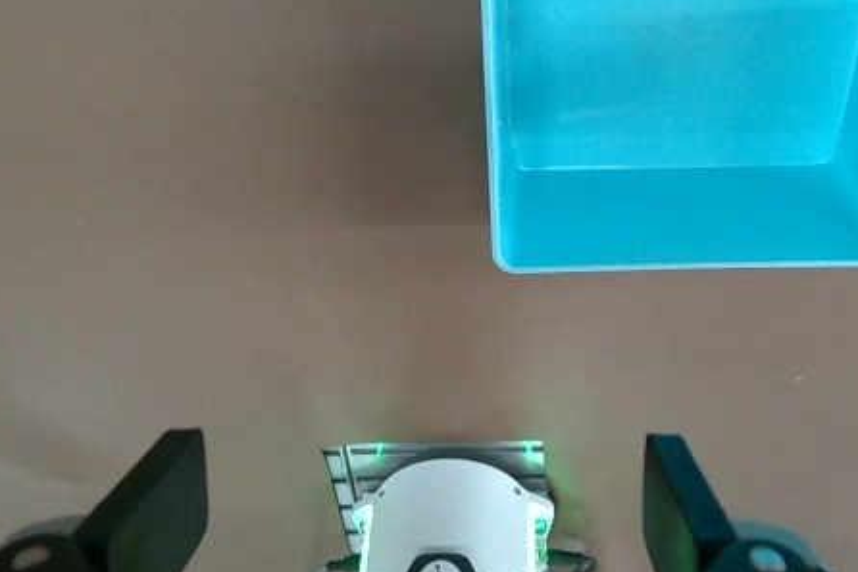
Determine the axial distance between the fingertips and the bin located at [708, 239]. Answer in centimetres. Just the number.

27.6

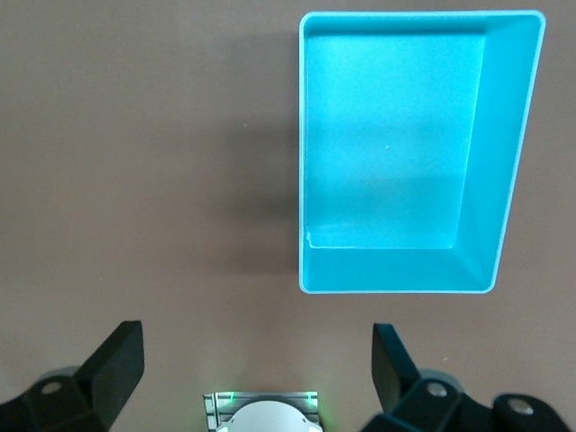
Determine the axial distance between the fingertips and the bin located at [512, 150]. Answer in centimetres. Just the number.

27.0

